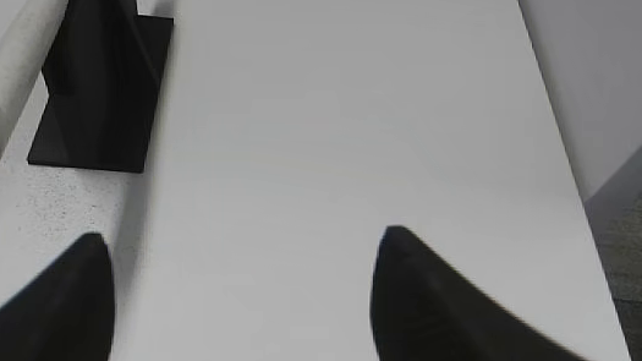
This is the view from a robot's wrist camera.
Centering the tool tip on the stand at (104, 103) calls for a sideways translation of 4 inches left.
Moving straight along its axis, the tool tip reaches the level of the stand at (104, 103) after 11 inches.
